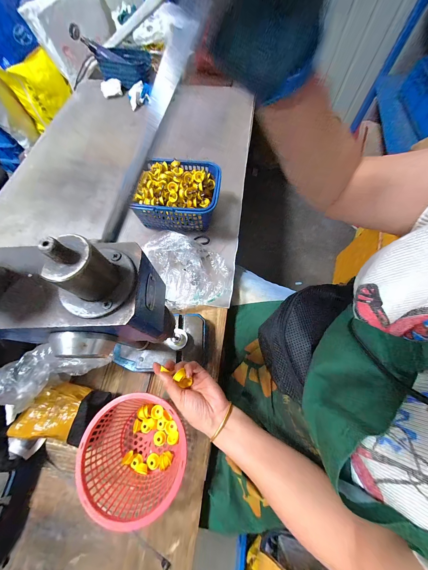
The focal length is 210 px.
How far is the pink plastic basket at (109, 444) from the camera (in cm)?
37.9
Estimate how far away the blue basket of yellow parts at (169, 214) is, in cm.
57.0
